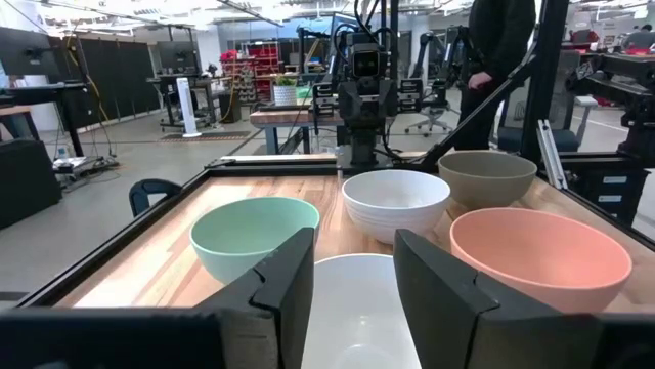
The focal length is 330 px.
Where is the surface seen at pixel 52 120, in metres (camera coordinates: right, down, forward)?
(-3.197, -0.772, 3.782)

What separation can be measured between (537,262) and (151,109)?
242.58 inches

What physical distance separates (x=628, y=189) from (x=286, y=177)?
75.1cm

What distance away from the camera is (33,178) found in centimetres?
285.6

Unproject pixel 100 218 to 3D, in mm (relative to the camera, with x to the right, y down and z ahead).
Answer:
(-1913, 262, 2743)

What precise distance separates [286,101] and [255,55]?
3416 mm

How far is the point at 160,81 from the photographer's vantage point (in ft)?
16.188

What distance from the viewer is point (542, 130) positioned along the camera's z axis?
0.681m

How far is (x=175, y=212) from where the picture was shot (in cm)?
60.4

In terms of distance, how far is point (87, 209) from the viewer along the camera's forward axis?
2.933 meters

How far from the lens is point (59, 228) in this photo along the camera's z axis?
8.555ft

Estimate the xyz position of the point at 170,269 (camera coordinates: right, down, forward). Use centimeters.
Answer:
(-21.0, 10.7, 43.5)

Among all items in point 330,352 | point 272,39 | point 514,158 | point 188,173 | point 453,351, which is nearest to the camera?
point 453,351

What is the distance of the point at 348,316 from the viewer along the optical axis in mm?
313

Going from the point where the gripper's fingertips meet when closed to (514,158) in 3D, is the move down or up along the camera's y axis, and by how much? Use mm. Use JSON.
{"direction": "up", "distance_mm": 69}

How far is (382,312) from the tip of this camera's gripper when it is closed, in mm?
228

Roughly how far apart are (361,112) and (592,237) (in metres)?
0.379

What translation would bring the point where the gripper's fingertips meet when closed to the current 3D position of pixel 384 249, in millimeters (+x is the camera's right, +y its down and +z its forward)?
(64, 66, 344)

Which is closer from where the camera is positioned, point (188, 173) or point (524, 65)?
point (524, 65)

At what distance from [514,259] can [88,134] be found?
578.9cm

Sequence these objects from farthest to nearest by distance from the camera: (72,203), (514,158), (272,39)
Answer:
(272,39)
(72,203)
(514,158)

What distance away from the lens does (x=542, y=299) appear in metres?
0.246

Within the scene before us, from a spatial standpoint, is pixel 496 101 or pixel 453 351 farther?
pixel 496 101

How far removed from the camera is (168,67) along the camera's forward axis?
4.972 metres

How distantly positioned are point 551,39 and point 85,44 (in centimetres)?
530.8

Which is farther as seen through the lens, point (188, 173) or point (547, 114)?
point (188, 173)

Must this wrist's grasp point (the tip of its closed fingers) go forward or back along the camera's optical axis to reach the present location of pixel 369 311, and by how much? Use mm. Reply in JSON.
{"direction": "forward", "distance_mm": 204}
